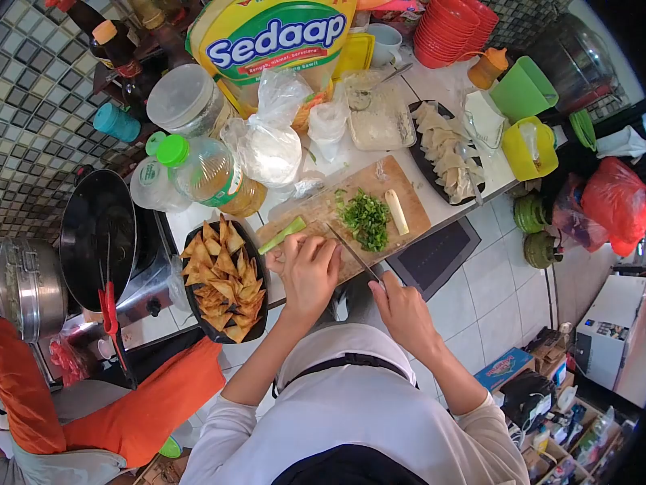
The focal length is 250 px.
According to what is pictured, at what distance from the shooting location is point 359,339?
430mm

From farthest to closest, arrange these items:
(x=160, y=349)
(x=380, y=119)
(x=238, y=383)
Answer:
(x=160, y=349) → (x=380, y=119) → (x=238, y=383)

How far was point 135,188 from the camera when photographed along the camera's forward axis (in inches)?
12.83

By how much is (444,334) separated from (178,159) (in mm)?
1622

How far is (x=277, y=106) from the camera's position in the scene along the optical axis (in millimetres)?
226

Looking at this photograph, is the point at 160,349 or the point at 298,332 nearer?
the point at 298,332

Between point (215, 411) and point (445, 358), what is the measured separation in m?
0.332

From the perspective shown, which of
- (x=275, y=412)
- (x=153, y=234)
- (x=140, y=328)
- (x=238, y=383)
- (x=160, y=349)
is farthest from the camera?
(x=160, y=349)

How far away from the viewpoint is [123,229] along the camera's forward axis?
46.4 cm

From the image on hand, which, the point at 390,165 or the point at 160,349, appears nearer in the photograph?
the point at 390,165

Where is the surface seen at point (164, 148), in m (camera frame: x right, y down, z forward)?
(-0.144, -0.089, 0.184)

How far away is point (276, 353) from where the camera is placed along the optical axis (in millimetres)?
325

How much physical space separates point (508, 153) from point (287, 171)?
49.6 centimetres

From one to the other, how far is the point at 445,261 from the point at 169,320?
1.374m

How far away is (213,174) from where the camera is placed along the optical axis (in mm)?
240

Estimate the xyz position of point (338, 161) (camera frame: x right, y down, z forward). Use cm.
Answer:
(3.0, -14.5, 42.8)

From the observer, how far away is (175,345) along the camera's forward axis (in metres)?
0.948

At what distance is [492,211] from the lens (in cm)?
133.9

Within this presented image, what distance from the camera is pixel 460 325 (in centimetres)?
134.2

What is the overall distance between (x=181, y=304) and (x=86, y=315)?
1.262ft

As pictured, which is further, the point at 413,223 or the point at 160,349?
the point at 160,349

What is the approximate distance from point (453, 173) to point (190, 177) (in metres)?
0.435

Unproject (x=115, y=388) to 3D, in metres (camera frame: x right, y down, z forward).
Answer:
(-0.627, 0.454, 0.459)
